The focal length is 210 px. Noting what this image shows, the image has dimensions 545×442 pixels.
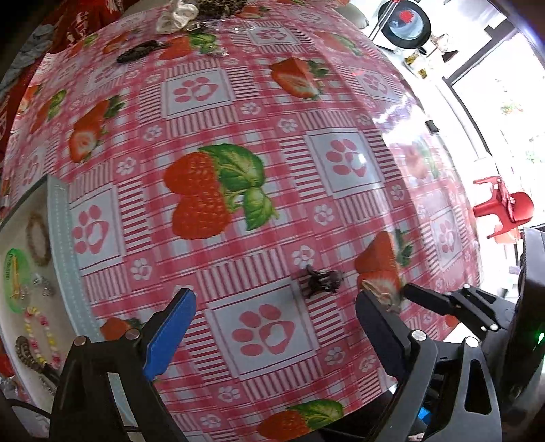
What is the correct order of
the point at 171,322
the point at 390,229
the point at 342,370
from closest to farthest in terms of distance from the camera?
1. the point at 171,322
2. the point at 342,370
3. the point at 390,229

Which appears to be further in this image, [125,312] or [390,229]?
[390,229]

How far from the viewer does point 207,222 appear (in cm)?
15.6

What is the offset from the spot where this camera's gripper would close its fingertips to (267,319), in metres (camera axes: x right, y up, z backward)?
(-0.006, -0.033, -0.023)

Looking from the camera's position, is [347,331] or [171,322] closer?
[171,322]

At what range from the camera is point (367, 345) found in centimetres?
16.3

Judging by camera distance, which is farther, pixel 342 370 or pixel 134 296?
pixel 342 370

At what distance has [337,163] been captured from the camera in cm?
18.7

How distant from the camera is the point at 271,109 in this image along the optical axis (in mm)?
186

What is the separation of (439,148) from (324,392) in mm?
372

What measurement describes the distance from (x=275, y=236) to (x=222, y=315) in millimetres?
74

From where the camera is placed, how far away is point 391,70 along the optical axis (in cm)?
25.9

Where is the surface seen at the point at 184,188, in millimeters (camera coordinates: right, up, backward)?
(-74, 36, -157)

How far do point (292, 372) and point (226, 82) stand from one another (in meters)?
0.29

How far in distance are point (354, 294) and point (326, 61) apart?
0.30 metres

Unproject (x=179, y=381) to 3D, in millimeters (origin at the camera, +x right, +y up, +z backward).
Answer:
(-80, -126, -130)

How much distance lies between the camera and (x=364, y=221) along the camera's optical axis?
0.18m

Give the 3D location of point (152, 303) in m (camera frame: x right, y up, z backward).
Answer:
(-0.096, -0.055, -0.137)

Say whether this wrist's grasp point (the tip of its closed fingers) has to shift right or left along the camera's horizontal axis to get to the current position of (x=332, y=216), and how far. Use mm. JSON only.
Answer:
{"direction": "right", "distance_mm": 50}

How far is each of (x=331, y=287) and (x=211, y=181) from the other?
0.416 ft

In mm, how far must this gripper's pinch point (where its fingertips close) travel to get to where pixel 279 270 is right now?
31

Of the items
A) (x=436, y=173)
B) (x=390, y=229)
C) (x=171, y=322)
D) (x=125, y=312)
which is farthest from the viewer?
(x=436, y=173)

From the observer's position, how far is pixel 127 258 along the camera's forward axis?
139 mm

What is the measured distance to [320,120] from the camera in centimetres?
19.3

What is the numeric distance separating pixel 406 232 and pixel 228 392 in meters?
0.23

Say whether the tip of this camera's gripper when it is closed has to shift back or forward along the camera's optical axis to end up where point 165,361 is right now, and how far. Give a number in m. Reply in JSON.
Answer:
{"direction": "back", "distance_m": 0.057}

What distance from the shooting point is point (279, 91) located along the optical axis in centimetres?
19.2
